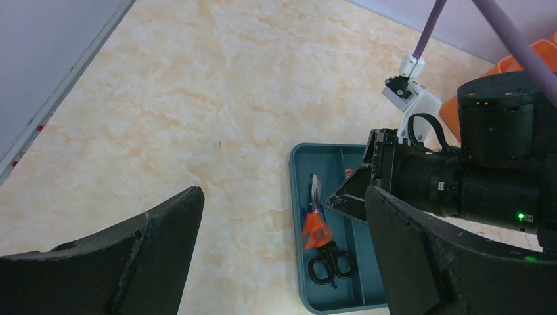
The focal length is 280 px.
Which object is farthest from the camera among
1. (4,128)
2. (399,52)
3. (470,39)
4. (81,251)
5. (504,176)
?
(470,39)

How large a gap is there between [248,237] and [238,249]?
0.019 metres

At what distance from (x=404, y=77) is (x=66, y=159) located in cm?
40.3

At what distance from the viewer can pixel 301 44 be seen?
0.497 meters

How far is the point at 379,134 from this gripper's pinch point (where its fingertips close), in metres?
0.166

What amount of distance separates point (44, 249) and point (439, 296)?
38.8cm

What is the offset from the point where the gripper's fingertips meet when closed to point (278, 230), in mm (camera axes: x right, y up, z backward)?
(-7, -76, -225)

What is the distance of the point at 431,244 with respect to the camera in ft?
0.272

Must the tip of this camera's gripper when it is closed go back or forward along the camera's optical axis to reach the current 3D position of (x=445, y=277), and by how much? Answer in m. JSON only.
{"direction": "back", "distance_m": 0.073}

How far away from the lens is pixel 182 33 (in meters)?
0.450

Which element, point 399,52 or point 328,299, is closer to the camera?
point 328,299

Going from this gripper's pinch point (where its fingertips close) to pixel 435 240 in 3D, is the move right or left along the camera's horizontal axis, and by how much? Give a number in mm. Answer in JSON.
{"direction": "right", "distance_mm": 44}

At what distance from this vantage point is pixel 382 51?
53.8cm

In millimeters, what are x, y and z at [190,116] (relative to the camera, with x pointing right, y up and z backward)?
(-131, 58, -403)

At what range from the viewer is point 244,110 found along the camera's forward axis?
42.5cm

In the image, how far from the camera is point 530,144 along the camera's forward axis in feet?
0.606

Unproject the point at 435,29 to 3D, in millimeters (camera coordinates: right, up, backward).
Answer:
(325, 274, -601)

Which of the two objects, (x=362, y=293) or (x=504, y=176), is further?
(x=362, y=293)

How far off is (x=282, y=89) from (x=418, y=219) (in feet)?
1.259

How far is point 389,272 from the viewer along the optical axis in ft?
0.375

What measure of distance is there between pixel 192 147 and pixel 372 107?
30.0 cm

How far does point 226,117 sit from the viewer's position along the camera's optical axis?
41.4cm

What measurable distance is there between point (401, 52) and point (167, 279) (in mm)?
578

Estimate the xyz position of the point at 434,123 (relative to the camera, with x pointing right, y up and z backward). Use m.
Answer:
(0.152, 0.035, -0.283)

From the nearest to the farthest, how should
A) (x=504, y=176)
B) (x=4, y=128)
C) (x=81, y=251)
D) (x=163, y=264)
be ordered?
(x=81, y=251) < (x=163, y=264) < (x=504, y=176) < (x=4, y=128)

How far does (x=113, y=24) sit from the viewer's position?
0.435 meters

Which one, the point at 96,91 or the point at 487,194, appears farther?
the point at 96,91
